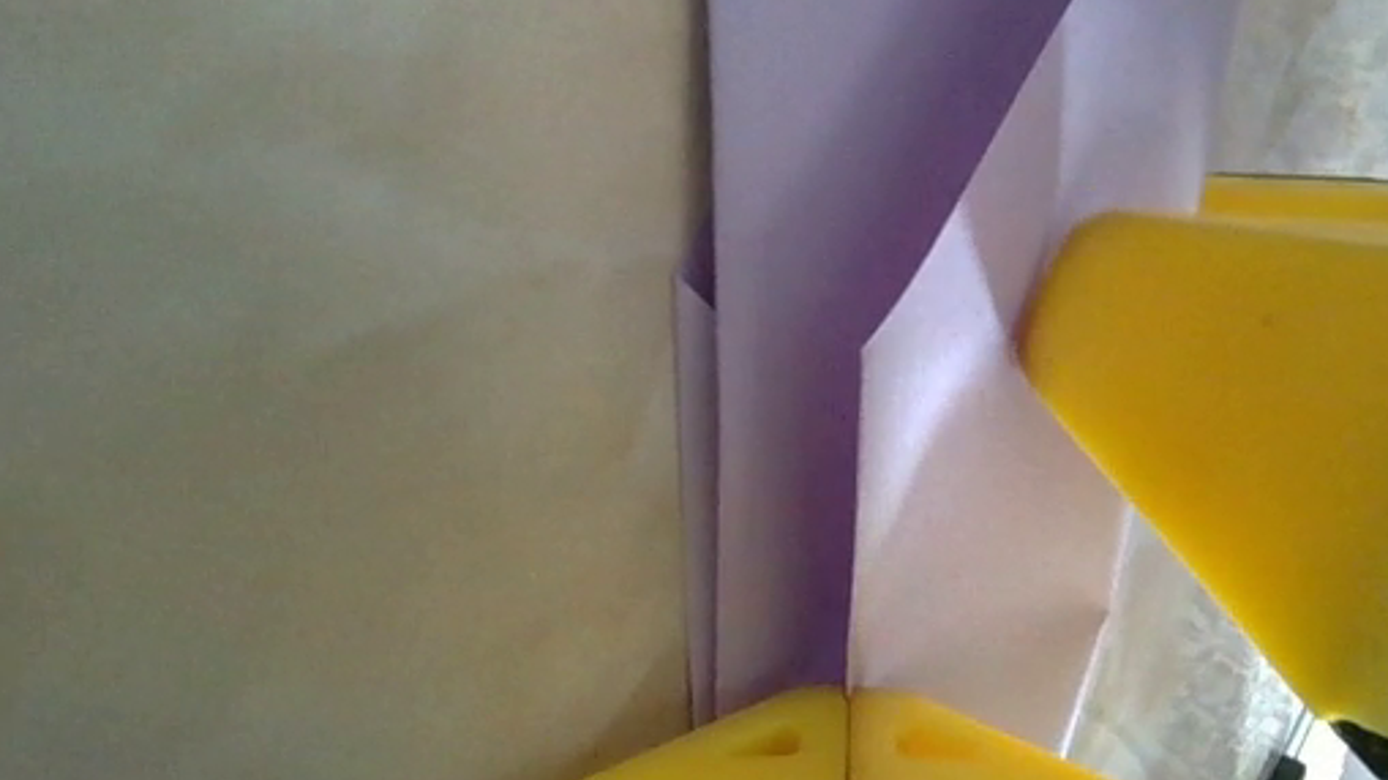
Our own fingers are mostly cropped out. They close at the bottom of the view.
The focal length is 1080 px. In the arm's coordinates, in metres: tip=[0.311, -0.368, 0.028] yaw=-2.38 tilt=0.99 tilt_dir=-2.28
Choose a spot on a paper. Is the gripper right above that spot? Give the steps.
Paper: at (993, 527)
Spot straight below the gripper: (754, 700)
Error right in the picture ≈ 0.018 m
Error up in the picture ≈ 0.015 m
Picture right, in the arm's axes = (cos(yaw), sin(yaw)) = (cos(-2.38), sin(-2.38)) = (-0.724, -0.690)
Picture up, in the arm's axes = (-sin(yaw), cos(yaw)) = (0.690, -0.724)
Move = error right * picture right + error up * picture up = 0.018 * (-0.724, -0.690) + 0.015 * (0.690, -0.724) = (-0.003, -0.023) m
Target = tip + move = (0.311, -0.368) + (-0.003, -0.023) = (0.308, -0.391) m
Length of the move = sqrt((-0.003)^2 + (-0.023)^2) = 0.023 m
Lined up (within 0.02 m)? 0.023 >= 0.02, so no
